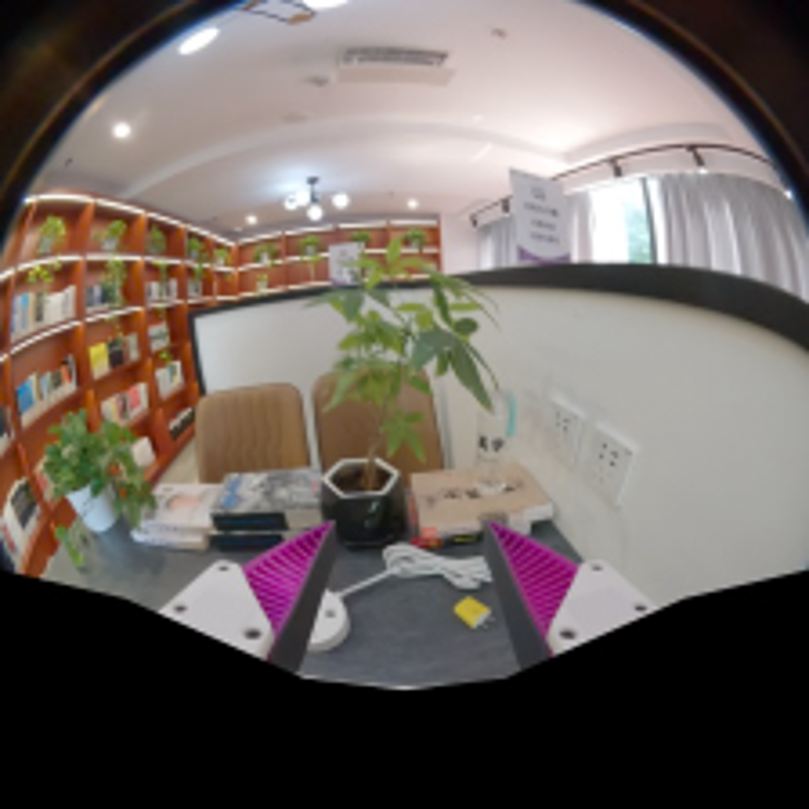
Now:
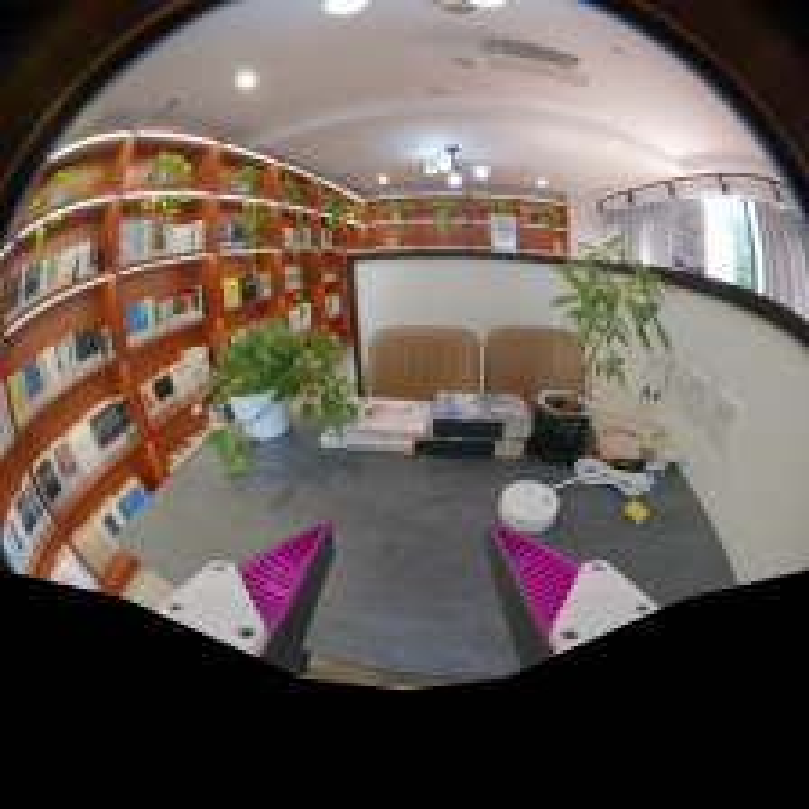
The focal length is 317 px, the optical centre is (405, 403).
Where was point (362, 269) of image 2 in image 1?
[203, 324]
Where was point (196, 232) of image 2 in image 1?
[69, 299]
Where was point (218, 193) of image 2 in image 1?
[86, 254]
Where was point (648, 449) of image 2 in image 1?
[497, 513]
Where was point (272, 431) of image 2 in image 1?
[103, 524]
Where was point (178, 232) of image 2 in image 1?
[53, 301]
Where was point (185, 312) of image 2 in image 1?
[62, 385]
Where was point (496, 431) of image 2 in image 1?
[279, 522]
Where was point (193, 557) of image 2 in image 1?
out of view
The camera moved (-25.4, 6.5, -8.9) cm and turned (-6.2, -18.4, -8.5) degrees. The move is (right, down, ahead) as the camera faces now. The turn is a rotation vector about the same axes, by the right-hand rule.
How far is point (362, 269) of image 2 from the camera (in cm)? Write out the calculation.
Same point in image 1: (203, 324)
Lens distortion: too large to triangulate
Depth ≈ 159.7 cm
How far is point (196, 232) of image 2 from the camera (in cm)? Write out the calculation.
Same point in image 1: (69, 299)
Lens distortion: too large to triangulate
Depth ≈ 150.7 cm
